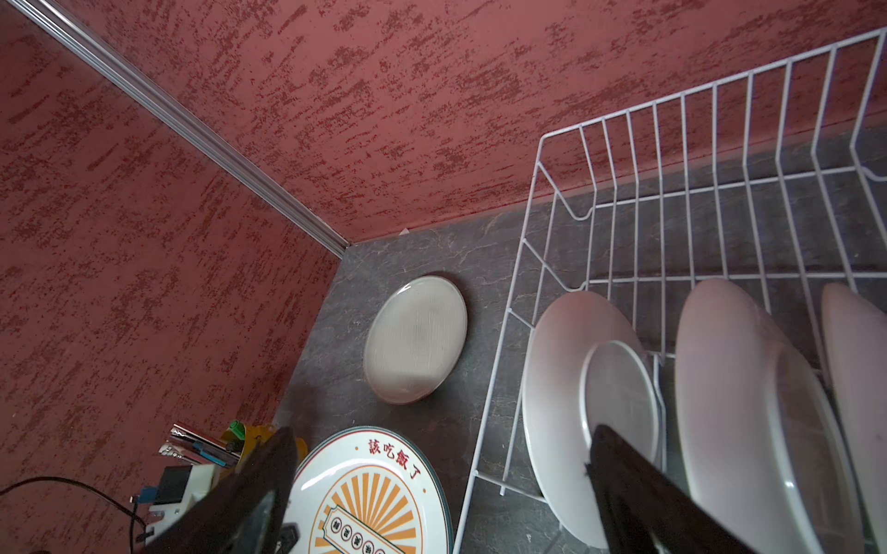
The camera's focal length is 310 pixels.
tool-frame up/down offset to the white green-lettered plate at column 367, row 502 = down: 27.7 centimetres
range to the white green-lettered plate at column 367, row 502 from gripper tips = 31.9 centimetres
